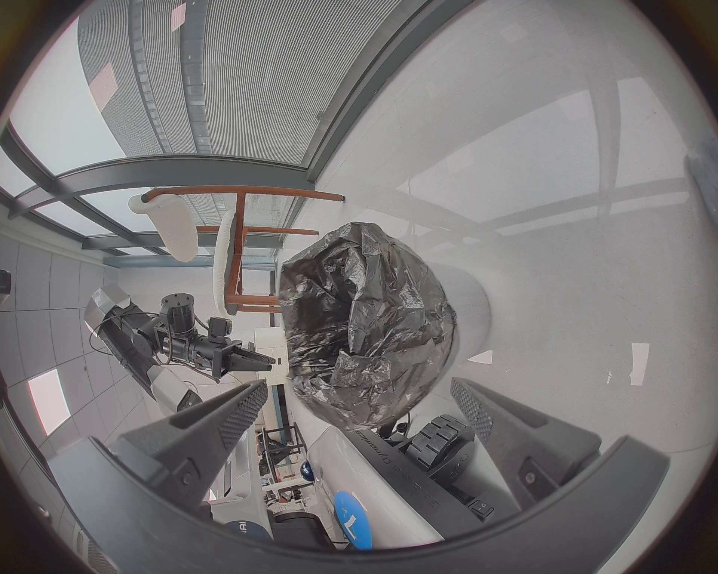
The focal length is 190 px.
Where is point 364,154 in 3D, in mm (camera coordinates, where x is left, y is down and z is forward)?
(-25, -440, 573)

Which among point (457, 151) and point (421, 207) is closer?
point (457, 151)

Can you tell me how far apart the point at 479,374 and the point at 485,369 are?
16 millimetres

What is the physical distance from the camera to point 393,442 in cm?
31.5

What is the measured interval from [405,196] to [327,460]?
543 millimetres

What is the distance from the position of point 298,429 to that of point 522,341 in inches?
100.21

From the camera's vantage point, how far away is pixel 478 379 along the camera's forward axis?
0.28 m

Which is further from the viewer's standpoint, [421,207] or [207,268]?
[207,268]

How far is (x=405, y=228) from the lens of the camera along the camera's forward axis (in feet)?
1.41

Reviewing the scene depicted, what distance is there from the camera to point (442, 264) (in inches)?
13.61

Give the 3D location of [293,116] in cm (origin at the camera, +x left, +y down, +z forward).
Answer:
(27.3, -72.7, 64.0)

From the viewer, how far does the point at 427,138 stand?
1.113 feet

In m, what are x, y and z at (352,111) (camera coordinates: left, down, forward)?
(0.018, -0.661, 0.580)

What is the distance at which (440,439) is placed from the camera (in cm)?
22.9

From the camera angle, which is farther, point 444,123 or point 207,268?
point 207,268

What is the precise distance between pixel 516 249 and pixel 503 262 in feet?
0.10

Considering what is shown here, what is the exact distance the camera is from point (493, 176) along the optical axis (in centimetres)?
23.9

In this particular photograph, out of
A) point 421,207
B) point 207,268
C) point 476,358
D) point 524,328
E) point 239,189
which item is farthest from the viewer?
point 207,268

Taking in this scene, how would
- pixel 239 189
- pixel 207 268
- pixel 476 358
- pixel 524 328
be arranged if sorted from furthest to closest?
pixel 207 268 → pixel 239 189 → pixel 476 358 → pixel 524 328

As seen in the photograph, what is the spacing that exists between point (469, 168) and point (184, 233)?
38.26 inches

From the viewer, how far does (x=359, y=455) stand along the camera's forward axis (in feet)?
0.71

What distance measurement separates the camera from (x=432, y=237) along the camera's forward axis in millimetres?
362
